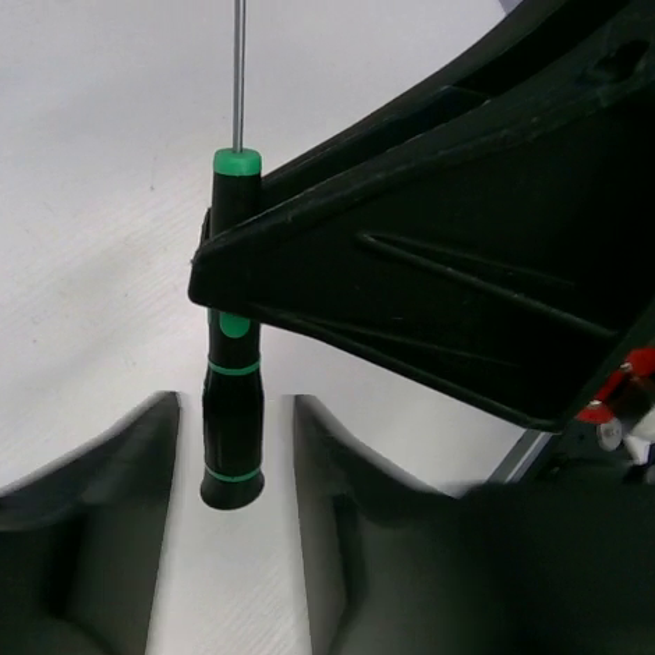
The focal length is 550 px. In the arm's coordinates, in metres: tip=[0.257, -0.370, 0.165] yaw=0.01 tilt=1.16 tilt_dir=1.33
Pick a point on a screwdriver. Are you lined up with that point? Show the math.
Screwdriver: at (233, 420)
Where the gripper would land if it went straight down: (233, 405)
Gap right in the picture ≈ -0.007 m
Gap up in the picture ≈ -0.006 m
Picture right, in the arm's axes = (cos(yaw), sin(yaw)) = (cos(0.01), sin(0.01)) = (1.000, 0.010)
Picture up, in the arm's axes = (-sin(yaw), cos(yaw)) = (-0.010, 1.000)
Move = gap right × picture right + gap up × picture up = -0.007 × (1.000, 0.010) + (-0.006) × (-0.010, 1.000) = (-0.007, -0.006) m
Target = tip + move = (0.257, -0.370) + (-0.007, -0.006) = (0.250, -0.376) m
Distance to move = √((-0.007)² + (-0.006)²) = 0.009 m
Lined up (within 0.02 m)? 0.009 < 0.02, so yes
